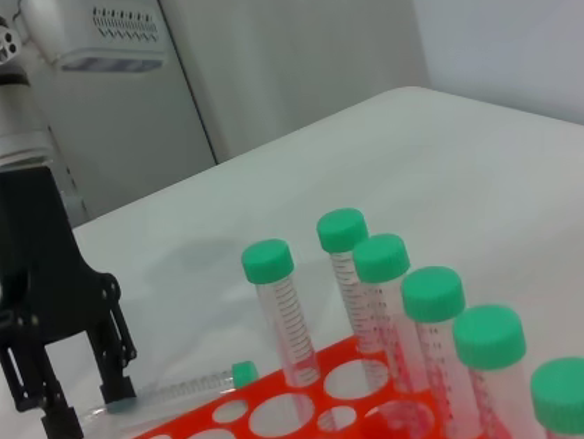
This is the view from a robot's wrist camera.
Determine the distance from the spot at pixel <109, 116> to the spot at pixel <314, 265>. In mm, please. Roughly is fine.
Answer: 1592 millimetres
What depth would a depth sensor at the camera report for the spot at pixel <482, 289> (mm)? Roughly is fine.
Answer: 523 millimetres
The spot at pixel <276, 133> — depth (mm)? Roughly is fine.
Answer: 1791 millimetres
Between the spot at pixel <213, 371> and the spot at pixel <314, 265>, which is further from where the shot was taken?
Answer: The spot at pixel <314, 265>
Tell me the distance from the viewpoint to the spot at pixel <109, 116>. In mm, please. Roughly is fine.
Answer: 2093 millimetres
